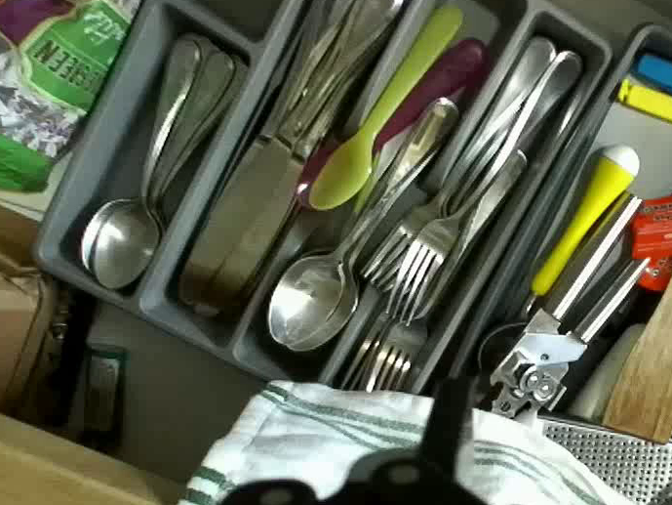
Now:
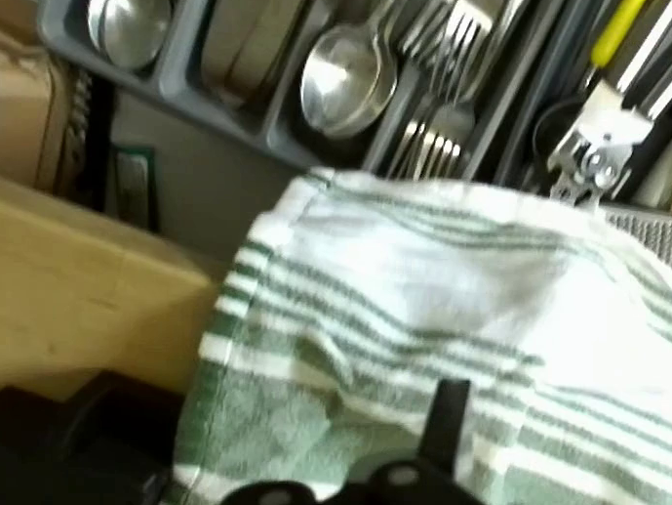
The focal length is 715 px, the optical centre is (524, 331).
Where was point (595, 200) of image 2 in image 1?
[534, 412]
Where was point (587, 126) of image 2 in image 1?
[527, 348]
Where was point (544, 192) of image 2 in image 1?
[487, 404]
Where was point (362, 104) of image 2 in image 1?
[323, 322]
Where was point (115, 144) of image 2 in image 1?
[90, 347]
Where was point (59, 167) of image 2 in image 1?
[34, 368]
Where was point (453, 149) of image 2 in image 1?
[404, 365]
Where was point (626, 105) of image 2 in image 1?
[562, 329]
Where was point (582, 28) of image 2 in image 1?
[525, 262]
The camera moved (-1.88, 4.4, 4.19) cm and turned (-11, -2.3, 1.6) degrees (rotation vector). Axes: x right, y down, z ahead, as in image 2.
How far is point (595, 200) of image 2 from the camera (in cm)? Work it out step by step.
Same point in image 1: (534, 412)
Lens distortion: small
Without the rotation = (534, 412) rotated by (11, 2.3, -1.6) degrees = (563, 274)
Shift in y = 274 - 200 = 74 px
Pixels from centre = 274 - 331 = -57 px
Depth = (focal length * move down - pixels from centre * move ahead) / shift = (715 * 4.4 - (-57) * 4.19) / 74 = (3146 - (-238.83)) / 74 = 3384.83 / 74 = 45.7 cm
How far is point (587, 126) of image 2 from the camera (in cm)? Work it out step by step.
Same point in image 1: (527, 348)
Lens distortion: small
Without the rotation = (527, 348) rotated by (11, 2.3, -1.6) degrees = (555, 209)
Shift in y = 209 - 126 = 83 px
Pixels from centre = 209 - 331 = -122 px
Depth = (focal length * move down - pixels from centre * move ahead) / shift = (715 * 4.4 - (-122) * 4.19) / 83 = (3146 - (-511.18)) / 83 = 3657.18 / 83 = 44.1 cm
